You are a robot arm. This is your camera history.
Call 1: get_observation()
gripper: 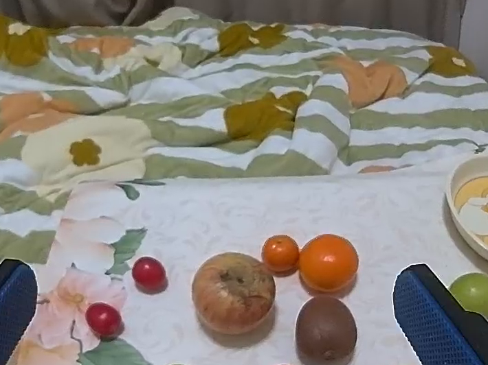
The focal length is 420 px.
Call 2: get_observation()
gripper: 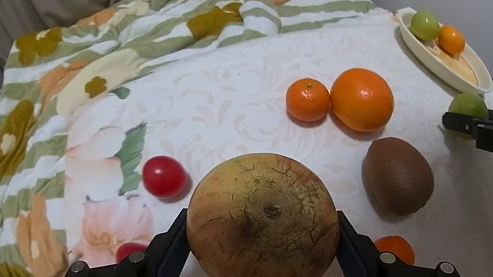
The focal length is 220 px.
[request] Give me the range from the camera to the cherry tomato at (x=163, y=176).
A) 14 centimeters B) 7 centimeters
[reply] A) 14 centimeters
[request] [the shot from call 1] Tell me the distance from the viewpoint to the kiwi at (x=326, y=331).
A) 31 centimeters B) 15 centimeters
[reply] A) 31 centimeters
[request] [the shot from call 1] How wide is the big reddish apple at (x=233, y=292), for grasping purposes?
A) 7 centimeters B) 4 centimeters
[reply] A) 7 centimeters
